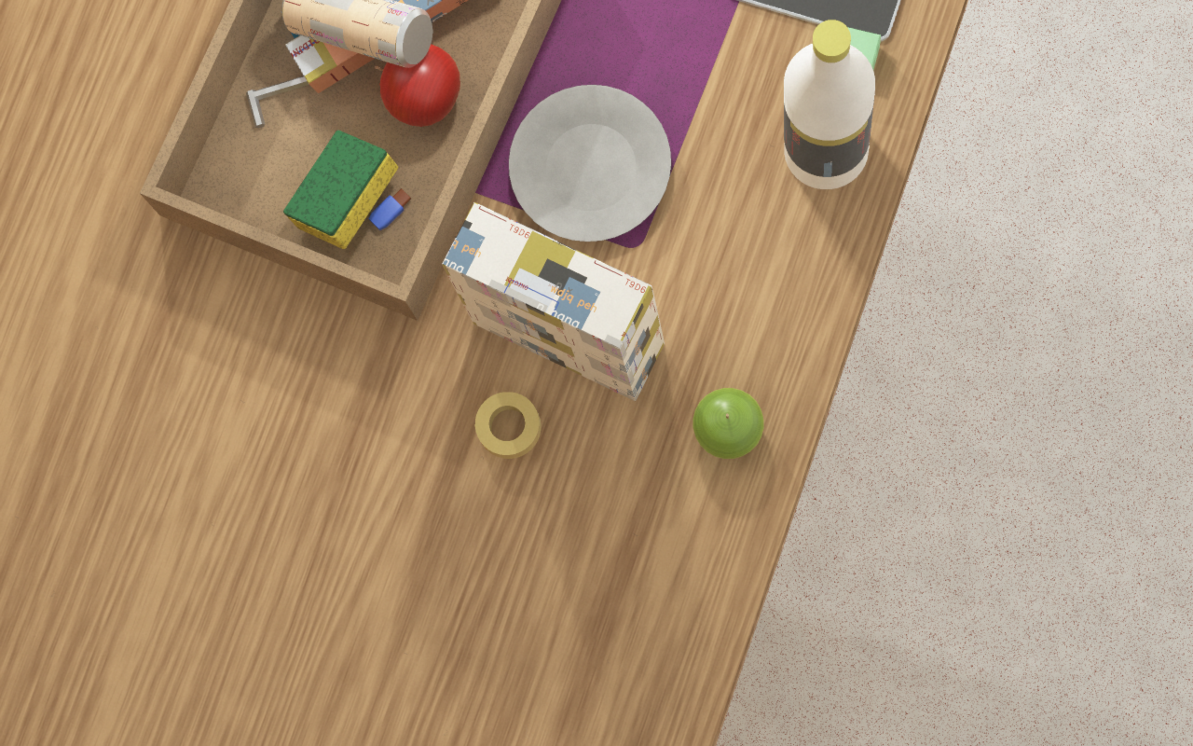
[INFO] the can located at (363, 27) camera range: 2.2 metres.
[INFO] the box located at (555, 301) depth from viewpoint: 2.1 metres.
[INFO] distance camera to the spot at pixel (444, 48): 2.4 metres.
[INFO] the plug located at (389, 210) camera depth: 2.3 metres.
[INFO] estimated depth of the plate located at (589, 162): 2.3 metres.
